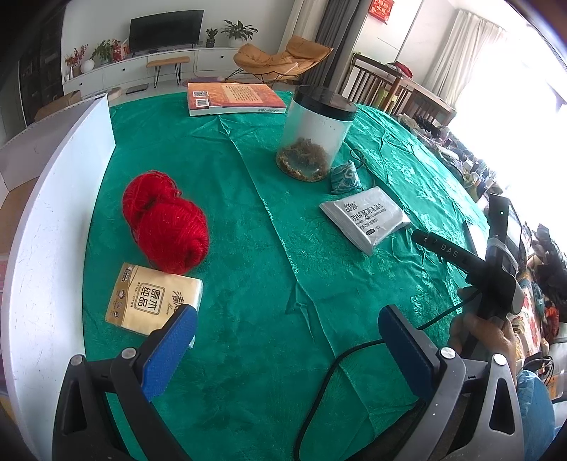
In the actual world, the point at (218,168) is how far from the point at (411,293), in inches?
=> 11.5
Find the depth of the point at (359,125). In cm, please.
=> 49.1
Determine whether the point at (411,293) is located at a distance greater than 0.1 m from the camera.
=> Yes
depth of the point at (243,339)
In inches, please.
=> 6.4
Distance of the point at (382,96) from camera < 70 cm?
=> No
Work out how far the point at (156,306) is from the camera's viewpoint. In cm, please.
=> 13.4
